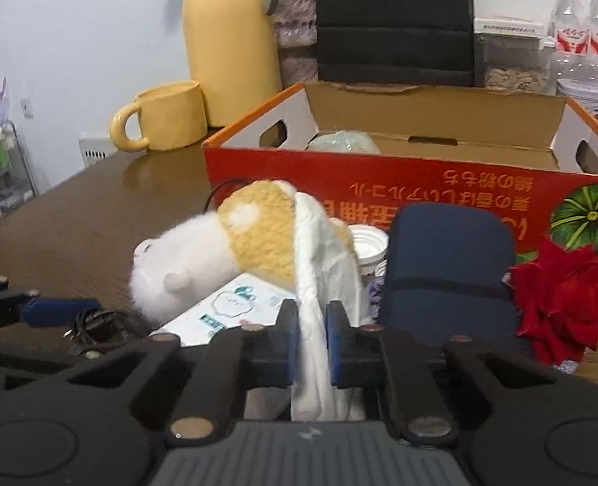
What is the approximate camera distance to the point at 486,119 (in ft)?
1.305

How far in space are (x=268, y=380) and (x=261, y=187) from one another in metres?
0.167

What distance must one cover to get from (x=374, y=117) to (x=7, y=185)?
1737 millimetres

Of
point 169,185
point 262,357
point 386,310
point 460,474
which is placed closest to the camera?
point 460,474

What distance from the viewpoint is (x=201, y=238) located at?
22.3 centimetres

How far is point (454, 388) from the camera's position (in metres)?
0.077

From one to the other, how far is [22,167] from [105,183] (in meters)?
1.435

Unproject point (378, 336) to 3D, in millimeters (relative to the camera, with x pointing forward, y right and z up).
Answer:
(93, 19, -22)

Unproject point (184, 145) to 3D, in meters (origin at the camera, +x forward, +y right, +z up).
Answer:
(0.515, -0.152, 0.127)

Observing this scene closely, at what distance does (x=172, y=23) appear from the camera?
77.8 cm

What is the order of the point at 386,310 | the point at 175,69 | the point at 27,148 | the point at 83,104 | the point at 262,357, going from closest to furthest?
the point at 262,357 → the point at 386,310 → the point at 175,69 → the point at 83,104 → the point at 27,148

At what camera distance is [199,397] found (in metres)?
0.066

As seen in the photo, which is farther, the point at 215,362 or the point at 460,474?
the point at 215,362

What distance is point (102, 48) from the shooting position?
91.3 centimetres

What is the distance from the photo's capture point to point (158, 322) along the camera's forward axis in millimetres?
208

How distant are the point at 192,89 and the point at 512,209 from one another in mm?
421

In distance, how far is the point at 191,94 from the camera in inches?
19.57

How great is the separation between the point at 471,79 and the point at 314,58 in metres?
0.259

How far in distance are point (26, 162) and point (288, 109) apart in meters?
1.599

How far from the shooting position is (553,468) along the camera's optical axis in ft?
0.138

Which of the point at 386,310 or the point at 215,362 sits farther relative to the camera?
the point at 386,310

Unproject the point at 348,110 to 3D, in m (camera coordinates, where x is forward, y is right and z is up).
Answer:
(0.453, 0.057, 0.154)
